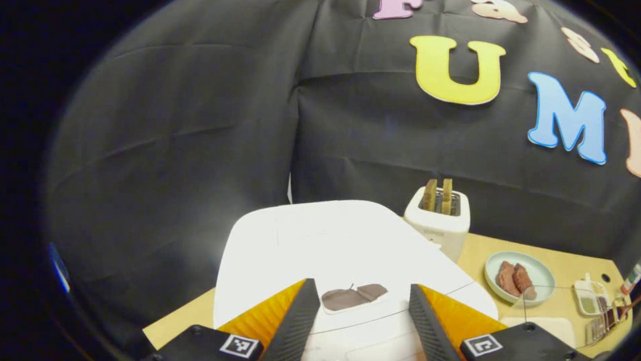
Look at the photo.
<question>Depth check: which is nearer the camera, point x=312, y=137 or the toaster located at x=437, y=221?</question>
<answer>The toaster located at x=437, y=221.</answer>
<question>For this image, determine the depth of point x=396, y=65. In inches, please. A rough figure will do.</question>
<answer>25 in.</answer>
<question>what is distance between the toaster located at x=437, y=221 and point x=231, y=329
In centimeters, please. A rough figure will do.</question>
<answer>38 cm.</answer>
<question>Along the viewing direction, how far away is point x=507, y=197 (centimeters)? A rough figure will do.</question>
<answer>50 cm.</answer>
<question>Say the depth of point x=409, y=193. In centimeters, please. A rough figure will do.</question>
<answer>72 cm.</answer>
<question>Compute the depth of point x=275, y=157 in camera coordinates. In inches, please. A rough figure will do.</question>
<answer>36 in.</answer>
